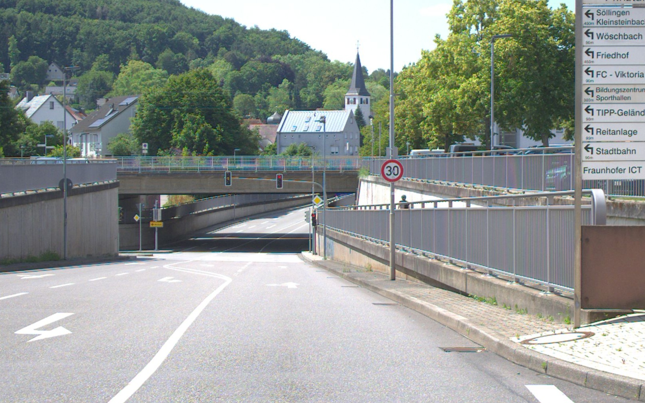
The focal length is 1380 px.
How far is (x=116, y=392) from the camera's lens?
10953mm

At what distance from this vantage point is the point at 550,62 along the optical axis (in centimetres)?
4825

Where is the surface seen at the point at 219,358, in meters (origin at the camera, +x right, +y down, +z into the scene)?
(-1.02, 1.56, 13.73)

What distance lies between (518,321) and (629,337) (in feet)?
12.0

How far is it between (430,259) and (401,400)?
20.5 metres

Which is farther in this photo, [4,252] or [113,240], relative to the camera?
[113,240]

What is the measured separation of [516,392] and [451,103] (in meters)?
51.0

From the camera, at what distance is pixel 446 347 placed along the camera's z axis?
15.4 metres

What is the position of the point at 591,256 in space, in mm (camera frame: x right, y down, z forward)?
(2831, 573, 14495)

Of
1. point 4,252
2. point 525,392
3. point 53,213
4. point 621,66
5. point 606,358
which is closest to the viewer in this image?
point 525,392

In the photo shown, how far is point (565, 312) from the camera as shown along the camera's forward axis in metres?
16.5

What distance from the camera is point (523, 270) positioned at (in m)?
20.4

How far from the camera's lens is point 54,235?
55.5m

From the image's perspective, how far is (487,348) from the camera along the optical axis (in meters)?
15.5

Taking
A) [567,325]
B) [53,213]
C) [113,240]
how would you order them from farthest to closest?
[113,240], [53,213], [567,325]

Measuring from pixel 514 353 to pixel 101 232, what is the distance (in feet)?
186

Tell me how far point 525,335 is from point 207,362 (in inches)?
150

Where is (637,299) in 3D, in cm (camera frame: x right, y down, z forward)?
(332, 102, 1454)

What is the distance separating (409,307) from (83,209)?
41377 mm

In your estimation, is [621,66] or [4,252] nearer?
[621,66]

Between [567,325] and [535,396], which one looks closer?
[535,396]

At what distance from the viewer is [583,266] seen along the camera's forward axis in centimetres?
1627

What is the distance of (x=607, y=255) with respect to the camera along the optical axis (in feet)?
47.7
